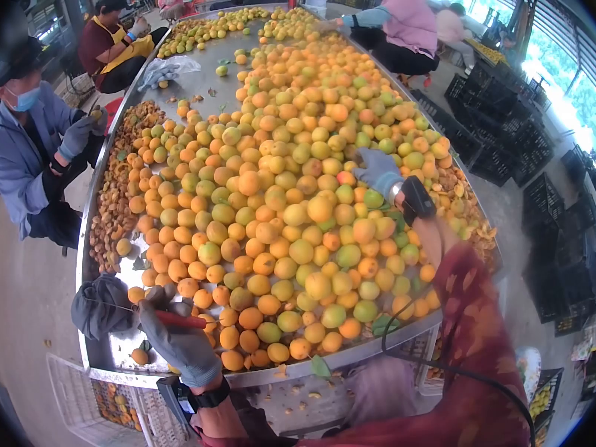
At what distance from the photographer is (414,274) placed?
431 mm

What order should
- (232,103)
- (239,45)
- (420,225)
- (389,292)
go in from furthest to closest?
1. (239,45)
2. (232,103)
3. (389,292)
4. (420,225)

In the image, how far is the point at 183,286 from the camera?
0.37m

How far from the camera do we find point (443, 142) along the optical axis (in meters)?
0.51

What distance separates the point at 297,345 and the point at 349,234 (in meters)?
0.23

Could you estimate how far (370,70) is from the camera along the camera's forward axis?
70.6 centimetres

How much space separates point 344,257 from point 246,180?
242mm

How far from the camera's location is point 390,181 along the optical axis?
0.40m

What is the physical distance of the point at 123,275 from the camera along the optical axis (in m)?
0.39

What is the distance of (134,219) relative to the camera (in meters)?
0.45

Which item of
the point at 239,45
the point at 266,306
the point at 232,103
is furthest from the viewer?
the point at 239,45

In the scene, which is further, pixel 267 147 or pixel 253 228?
pixel 267 147

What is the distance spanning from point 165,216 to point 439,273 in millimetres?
522

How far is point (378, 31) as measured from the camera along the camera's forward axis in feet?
3.28

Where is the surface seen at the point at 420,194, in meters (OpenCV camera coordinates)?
(0.187, -0.044, 0.313)

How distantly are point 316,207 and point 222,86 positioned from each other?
61.6 centimetres

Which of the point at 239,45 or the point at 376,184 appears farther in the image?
the point at 239,45

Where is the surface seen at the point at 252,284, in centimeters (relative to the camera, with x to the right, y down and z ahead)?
(-7.9, 10.8, 38.8)

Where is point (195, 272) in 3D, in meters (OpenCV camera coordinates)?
(-0.190, 0.092, 0.391)

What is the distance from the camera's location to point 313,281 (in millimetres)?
361

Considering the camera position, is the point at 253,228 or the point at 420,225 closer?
the point at 420,225

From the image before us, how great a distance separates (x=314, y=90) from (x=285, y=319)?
54.9 cm

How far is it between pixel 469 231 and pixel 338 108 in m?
0.44
